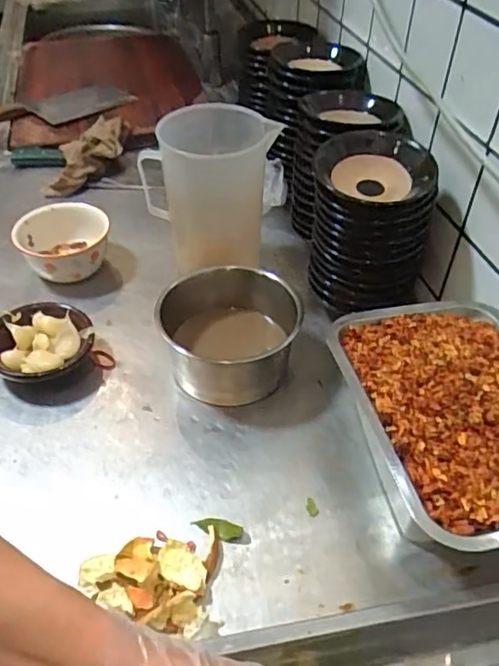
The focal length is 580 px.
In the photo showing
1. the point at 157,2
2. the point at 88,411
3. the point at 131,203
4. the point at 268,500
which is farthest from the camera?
the point at 157,2

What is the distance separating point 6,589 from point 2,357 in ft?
1.22

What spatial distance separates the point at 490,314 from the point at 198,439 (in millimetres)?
327

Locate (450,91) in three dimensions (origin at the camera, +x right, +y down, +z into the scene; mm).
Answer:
(220, -265, 640)

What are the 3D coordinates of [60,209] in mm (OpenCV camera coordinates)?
(-258, -168, 781)

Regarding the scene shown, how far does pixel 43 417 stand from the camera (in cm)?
61.1

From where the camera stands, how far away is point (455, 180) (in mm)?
634

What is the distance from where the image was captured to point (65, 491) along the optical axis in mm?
552

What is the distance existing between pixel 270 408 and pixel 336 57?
542 mm

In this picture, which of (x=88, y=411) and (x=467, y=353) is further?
(x=88, y=411)

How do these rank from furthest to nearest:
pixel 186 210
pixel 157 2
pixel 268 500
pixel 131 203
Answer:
pixel 157 2 > pixel 131 203 > pixel 186 210 > pixel 268 500

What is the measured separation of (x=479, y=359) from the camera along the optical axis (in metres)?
0.55

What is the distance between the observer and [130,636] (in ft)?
1.03

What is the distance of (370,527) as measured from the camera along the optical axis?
53.1 centimetres

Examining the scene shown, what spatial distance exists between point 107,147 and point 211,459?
609 millimetres

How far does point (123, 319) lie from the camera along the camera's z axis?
2.390ft

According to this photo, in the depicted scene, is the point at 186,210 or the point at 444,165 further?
the point at 186,210

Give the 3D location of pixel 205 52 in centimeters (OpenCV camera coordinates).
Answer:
(-9.6, -61.1, 125.3)

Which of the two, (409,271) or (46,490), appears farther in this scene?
(409,271)

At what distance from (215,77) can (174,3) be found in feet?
1.01

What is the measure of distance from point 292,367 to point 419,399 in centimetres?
19.1

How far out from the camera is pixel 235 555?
0.51 metres

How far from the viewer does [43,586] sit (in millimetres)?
316
